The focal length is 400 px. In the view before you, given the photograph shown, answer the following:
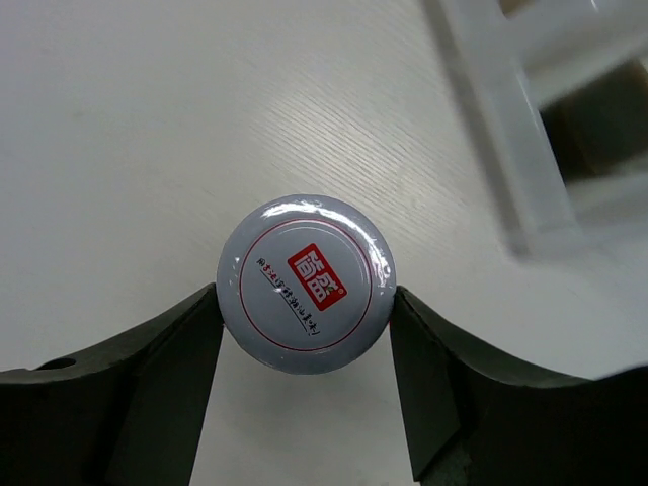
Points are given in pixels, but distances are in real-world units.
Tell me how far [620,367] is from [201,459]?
0.970 feet

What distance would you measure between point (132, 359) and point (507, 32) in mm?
240

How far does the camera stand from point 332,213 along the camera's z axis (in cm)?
12.8

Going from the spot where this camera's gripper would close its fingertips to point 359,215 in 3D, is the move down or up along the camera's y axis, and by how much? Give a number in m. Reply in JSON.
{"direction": "up", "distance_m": 0.028}

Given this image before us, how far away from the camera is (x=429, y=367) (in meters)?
0.092

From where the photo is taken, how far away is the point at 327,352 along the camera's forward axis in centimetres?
12.9

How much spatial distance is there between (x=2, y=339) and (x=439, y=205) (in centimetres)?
31.8

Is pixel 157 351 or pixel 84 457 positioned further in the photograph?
pixel 157 351

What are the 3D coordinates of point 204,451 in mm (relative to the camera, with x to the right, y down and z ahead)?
(-84, 141, 275)

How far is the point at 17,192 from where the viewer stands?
10.68 inches

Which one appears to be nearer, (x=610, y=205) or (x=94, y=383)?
(x=94, y=383)

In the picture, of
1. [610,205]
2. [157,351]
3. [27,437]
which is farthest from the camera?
[610,205]

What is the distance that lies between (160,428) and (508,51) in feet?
0.790

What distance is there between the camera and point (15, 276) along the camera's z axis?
27.3 centimetres

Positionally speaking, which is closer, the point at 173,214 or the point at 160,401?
the point at 160,401

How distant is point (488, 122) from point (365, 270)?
161 millimetres

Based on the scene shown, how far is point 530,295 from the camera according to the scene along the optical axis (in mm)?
267

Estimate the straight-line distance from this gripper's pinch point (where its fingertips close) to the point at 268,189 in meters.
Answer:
0.135

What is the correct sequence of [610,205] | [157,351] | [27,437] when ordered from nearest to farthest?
[27,437] < [157,351] < [610,205]

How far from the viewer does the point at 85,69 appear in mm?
267

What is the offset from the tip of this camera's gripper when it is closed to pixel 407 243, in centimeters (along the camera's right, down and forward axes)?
(6.2, -2.0, 11.8)

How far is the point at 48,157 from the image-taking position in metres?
0.270

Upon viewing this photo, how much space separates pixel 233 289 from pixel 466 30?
0.205 metres

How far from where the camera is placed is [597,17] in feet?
0.605

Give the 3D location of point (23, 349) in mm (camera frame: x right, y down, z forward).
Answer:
(-211, 71, 275)

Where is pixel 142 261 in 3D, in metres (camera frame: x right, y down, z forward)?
(-0.125, 0.009, 0.271)

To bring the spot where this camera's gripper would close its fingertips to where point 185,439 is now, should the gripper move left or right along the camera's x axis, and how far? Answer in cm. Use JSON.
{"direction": "left", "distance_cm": 3.1}
